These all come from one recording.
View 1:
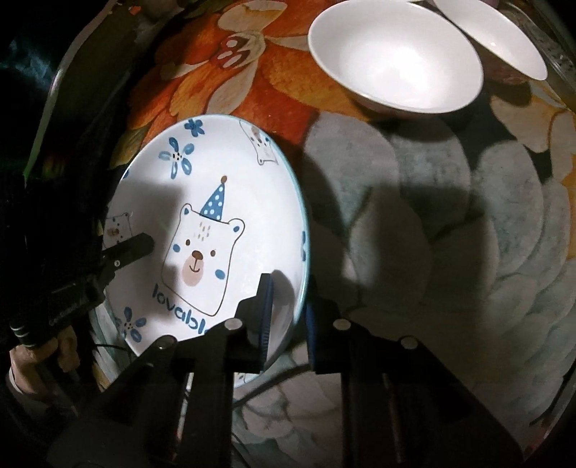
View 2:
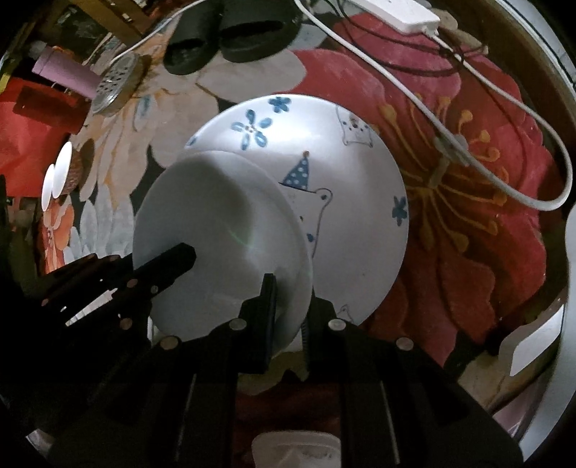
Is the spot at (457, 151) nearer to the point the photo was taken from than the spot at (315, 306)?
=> No.
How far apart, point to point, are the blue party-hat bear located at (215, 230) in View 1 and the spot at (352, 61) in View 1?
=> About 15.4cm.
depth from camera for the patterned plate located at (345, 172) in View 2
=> About 15.8cm.
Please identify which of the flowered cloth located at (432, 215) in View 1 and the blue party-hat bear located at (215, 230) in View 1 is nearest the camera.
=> The flowered cloth.
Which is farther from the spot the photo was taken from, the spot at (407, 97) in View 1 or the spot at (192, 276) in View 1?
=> The spot at (192, 276) in View 1.
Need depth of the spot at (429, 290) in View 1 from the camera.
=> About 11.4cm.
